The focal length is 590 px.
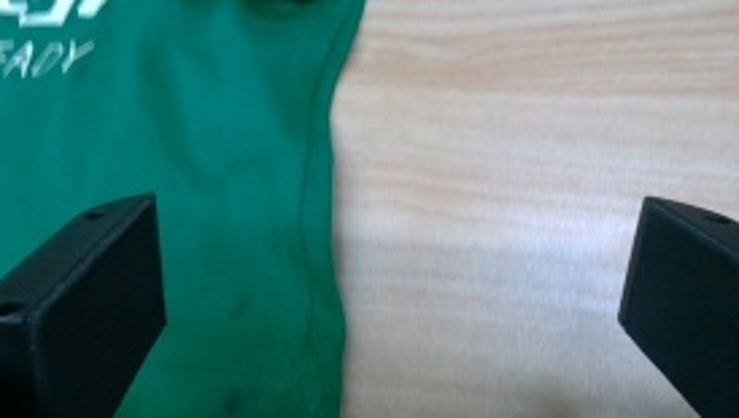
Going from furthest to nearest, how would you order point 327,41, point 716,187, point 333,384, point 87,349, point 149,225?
1. point 327,41
2. point 716,187
3. point 333,384
4. point 149,225
5. point 87,349

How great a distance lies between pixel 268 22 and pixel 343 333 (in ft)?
0.33

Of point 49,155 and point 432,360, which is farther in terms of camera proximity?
point 49,155

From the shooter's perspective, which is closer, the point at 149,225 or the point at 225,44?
the point at 149,225

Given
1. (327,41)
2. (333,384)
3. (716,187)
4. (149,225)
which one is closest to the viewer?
(149,225)

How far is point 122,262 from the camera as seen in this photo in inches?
3.25

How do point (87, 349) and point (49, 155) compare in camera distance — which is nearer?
point (87, 349)

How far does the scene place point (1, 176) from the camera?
149mm

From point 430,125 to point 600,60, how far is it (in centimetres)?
5.2

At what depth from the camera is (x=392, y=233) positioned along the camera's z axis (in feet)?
0.45

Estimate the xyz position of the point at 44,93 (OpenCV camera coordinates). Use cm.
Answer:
(-9.5, -3.4, 16.4)

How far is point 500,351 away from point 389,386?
0.02 metres

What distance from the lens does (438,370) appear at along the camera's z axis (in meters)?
0.12

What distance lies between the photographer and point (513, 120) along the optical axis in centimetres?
15.4

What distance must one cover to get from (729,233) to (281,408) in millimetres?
82

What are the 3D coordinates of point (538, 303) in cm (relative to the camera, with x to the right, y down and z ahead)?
(3.6, 2.0, 12.7)

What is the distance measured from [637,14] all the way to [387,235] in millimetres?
103

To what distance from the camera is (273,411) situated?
115mm

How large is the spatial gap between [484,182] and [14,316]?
0.11 meters

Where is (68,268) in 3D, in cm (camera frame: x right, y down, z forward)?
(-3.8, 0.7, 7.1)

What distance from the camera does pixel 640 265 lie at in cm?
9.7

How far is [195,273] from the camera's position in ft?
0.43

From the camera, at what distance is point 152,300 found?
0.304 ft
